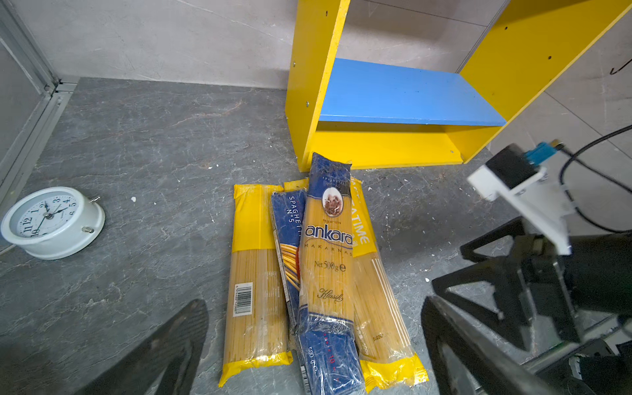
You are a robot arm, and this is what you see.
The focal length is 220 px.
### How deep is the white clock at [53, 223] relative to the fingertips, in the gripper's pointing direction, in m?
0.185 metres

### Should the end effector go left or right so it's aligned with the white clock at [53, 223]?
left

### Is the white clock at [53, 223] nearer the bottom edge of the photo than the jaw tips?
no

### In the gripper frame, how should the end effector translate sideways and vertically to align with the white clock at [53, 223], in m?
0.345 metres to the left; 0.084 metres down

